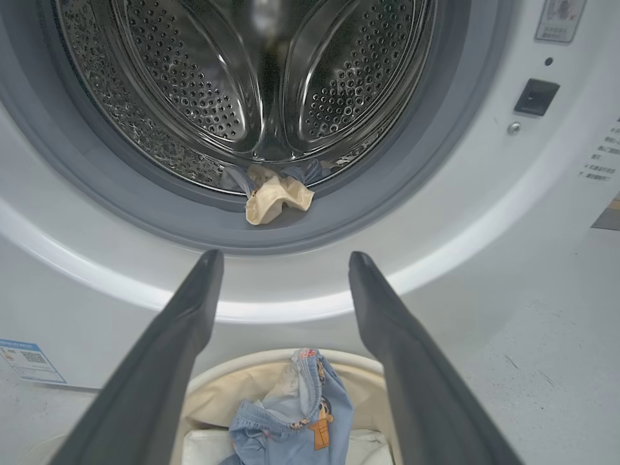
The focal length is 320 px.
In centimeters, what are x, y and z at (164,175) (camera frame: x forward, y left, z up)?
(30.1, 14.2, 5.5)

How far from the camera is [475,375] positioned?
600mm

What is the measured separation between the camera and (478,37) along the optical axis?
185mm

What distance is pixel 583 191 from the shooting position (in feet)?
0.794

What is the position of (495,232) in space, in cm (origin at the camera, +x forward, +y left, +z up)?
(26.8, -15.4, 0.0)

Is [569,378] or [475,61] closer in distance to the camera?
[475,61]

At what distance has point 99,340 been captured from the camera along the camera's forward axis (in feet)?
1.186

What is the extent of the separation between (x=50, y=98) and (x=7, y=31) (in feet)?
0.160

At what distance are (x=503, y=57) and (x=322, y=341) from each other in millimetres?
306

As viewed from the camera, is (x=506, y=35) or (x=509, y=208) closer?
(x=506, y=35)

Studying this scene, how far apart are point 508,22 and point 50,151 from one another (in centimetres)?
32.1

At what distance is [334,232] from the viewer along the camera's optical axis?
0.934 feet

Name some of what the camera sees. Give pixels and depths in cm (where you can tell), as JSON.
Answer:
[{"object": "washing machine", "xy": [465, 212], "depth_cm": 27.4}, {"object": "small blue label", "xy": [25, 358], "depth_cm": 39.5}, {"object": "cream cloth", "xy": [276, 200], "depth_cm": 28.6}, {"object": "grey seal", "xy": [143, 206], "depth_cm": 27.2}, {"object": "steel drum", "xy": [208, 84]}]

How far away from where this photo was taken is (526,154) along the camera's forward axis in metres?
0.239

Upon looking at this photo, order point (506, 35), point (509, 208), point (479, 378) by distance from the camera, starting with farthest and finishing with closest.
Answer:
1. point (479, 378)
2. point (509, 208)
3. point (506, 35)

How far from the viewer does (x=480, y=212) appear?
0.273 metres

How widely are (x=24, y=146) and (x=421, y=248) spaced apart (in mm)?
338

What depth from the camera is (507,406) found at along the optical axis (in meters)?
0.563
